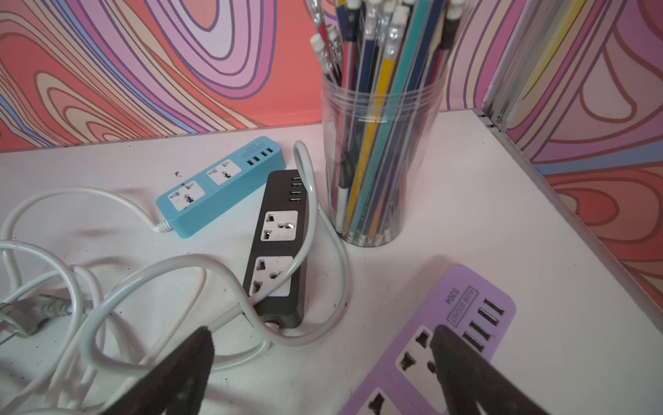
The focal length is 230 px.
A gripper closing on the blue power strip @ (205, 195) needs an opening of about 5.8 centimeters.
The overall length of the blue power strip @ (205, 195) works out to 15.7 centimeters.
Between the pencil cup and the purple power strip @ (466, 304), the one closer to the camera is the pencil cup.
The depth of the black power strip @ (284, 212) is 24.2 centimeters.
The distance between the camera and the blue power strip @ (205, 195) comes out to 27.2 centimeters.
